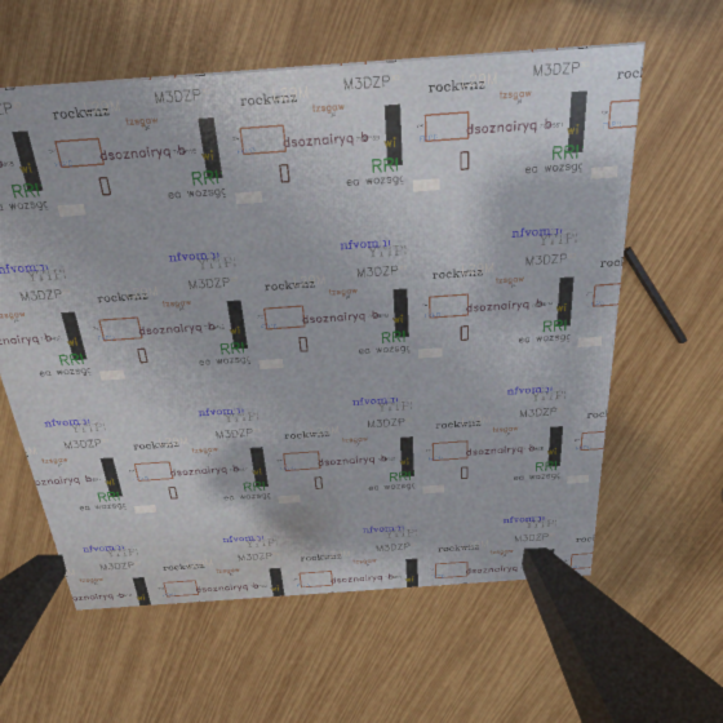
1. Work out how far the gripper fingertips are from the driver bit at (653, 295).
19.0 centimetres.
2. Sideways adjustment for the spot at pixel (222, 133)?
Roughly 2.5 centimetres left.
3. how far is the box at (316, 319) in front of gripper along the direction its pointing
Approx. 8.0 centimetres.
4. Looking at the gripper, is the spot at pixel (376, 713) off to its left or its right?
The answer is right.
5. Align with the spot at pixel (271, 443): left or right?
My answer: left.
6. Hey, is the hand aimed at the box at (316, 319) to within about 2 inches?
yes
